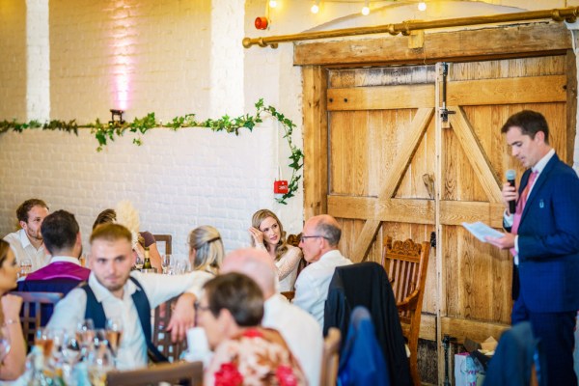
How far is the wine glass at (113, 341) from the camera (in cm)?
341.5
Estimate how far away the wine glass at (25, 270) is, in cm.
560.2
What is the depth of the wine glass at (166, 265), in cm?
550.8
